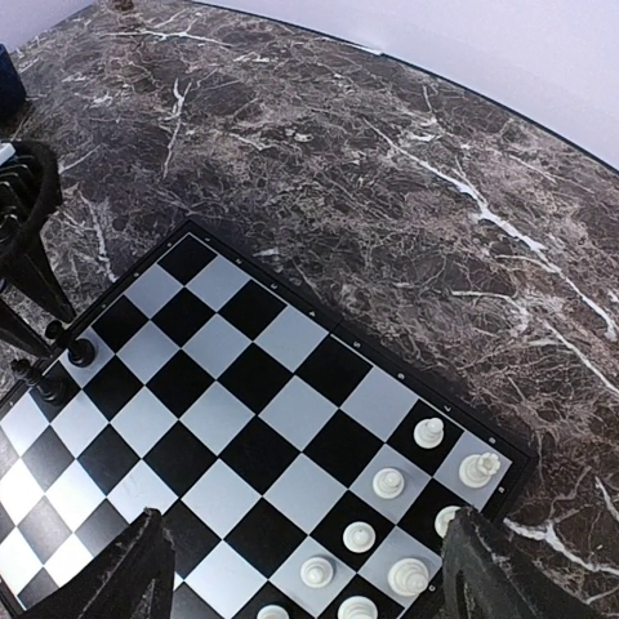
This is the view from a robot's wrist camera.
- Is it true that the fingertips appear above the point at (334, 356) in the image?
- No.
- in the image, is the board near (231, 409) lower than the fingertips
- No.
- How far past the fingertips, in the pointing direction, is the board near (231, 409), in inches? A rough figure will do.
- 5 inches.
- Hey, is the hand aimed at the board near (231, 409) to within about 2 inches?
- No
